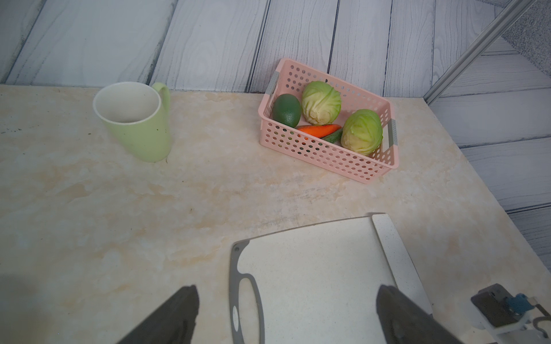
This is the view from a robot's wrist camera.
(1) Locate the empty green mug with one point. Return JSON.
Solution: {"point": [137, 128]}
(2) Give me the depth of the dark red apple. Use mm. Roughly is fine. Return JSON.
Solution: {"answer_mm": null}
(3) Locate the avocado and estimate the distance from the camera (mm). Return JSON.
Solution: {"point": [287, 109], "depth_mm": 401}
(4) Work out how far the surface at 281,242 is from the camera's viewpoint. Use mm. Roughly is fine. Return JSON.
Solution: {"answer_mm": 331}
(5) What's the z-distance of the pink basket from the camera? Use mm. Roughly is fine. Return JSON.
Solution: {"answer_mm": 415}
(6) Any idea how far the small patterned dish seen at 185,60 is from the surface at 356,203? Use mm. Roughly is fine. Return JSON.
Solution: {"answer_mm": null}
